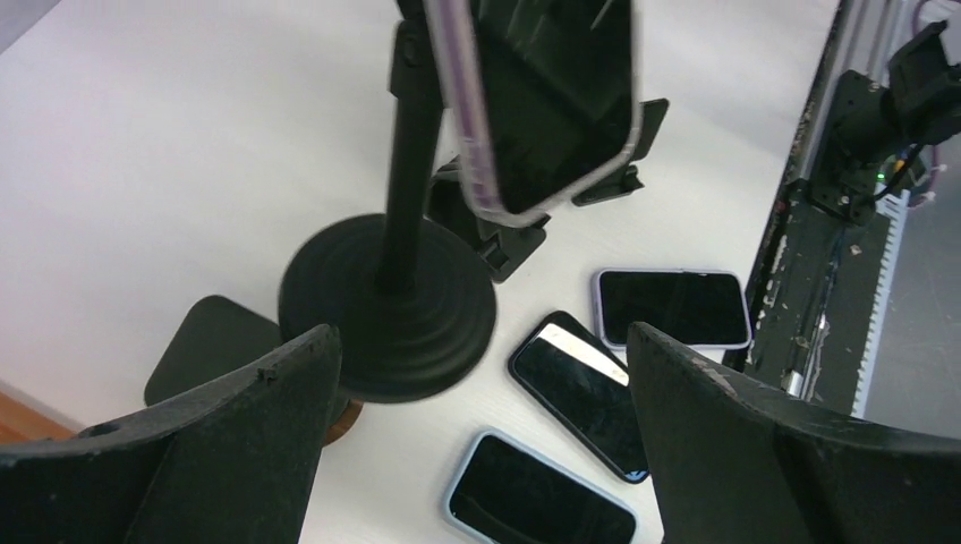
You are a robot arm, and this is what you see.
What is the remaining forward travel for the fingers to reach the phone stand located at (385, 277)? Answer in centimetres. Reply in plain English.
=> It's 6 centimeters.
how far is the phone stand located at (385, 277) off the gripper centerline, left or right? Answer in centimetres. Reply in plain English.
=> Close to 5 centimeters left.
